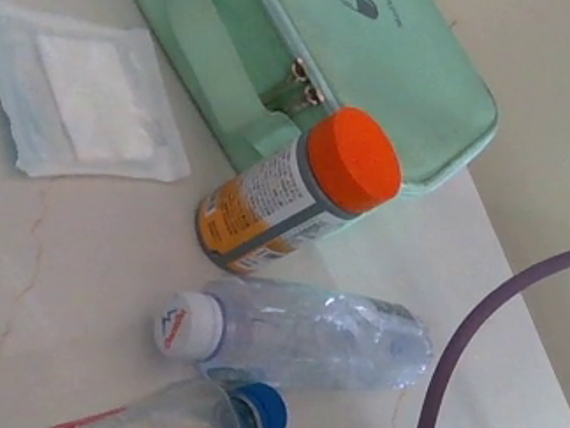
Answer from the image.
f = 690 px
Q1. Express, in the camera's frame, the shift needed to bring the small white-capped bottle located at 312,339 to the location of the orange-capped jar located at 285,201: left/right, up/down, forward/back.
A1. 1.3 centimetres to the left; 6.9 centimetres up; 0.3 centimetres back

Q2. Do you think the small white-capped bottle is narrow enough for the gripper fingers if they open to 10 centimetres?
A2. yes

